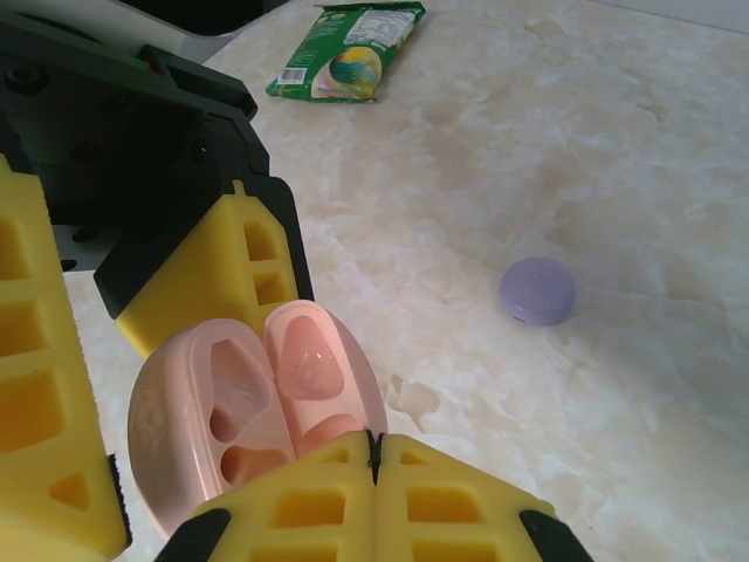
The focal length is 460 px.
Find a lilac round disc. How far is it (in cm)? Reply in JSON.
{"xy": [538, 292], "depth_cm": 30.6}
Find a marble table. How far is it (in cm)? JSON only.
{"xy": [655, 153], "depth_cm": 35.8}
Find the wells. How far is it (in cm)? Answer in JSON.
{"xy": [240, 392], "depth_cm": 9.5}
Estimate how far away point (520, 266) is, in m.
0.319
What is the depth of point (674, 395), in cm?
27.3
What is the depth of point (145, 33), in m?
0.101
